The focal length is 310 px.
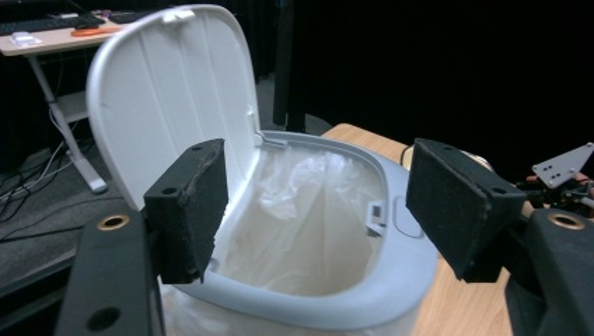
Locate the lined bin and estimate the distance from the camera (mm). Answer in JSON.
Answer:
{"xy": [351, 309], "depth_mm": 161}

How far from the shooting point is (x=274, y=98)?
1.85m

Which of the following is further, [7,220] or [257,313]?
[7,220]

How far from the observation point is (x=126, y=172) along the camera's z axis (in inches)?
6.08

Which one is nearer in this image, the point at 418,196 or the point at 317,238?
the point at 418,196

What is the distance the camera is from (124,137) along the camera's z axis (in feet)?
0.50

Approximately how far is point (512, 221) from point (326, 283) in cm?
32.3

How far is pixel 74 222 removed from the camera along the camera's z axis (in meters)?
1.41

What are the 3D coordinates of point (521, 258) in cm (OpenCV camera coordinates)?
(5.1, 2.0, 6.8)

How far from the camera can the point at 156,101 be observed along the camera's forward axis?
0.18 meters

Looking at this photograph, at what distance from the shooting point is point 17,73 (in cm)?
156.7

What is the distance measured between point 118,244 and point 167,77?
144 millimetres

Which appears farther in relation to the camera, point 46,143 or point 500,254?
point 46,143

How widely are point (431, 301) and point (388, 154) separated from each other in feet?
1.26

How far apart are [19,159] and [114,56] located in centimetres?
217.5

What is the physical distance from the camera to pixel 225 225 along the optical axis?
0.24 metres

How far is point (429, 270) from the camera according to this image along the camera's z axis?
182 millimetres

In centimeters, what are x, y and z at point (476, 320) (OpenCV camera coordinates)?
(24.5, 20.8, 41.0)
